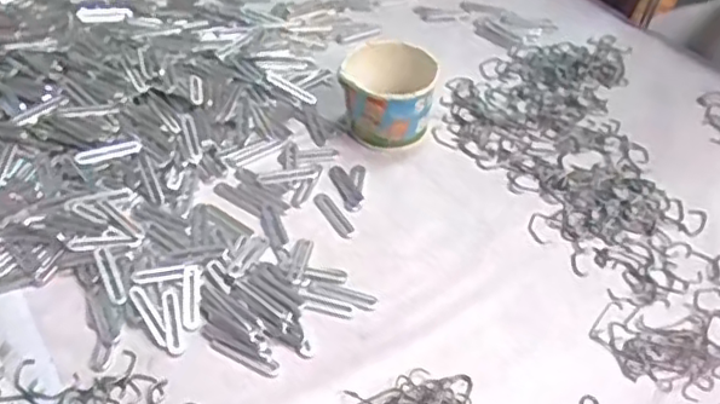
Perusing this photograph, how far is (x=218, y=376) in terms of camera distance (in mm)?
534

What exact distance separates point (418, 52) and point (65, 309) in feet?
1.306

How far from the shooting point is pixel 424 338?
0.559m

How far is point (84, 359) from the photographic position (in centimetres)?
54.0

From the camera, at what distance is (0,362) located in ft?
1.765

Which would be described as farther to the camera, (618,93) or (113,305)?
(618,93)

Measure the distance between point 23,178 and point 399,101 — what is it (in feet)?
1.155

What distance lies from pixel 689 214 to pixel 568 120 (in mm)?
157

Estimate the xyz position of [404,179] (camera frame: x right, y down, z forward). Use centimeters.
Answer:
(4.3, -2.1, 68.9)

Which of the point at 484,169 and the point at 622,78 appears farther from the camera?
the point at 622,78

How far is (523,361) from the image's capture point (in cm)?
54.9

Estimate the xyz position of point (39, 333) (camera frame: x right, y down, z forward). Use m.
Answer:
(-0.246, 0.101, 0.557)

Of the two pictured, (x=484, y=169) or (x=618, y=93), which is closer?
(x=484, y=169)

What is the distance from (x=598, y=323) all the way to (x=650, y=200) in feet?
0.556

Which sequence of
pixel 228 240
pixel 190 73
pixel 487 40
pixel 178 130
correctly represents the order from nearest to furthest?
pixel 228 240, pixel 178 130, pixel 190 73, pixel 487 40

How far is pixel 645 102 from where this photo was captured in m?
0.783

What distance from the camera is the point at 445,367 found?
0.540m

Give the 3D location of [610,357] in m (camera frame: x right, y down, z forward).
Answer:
(0.193, 0.120, 0.554)

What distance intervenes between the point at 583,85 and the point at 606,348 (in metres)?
0.347

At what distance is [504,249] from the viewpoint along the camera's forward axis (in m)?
0.627

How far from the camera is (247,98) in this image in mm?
745

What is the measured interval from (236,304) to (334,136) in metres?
0.226

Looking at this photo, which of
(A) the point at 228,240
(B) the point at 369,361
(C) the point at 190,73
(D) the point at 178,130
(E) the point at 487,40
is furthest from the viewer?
(E) the point at 487,40
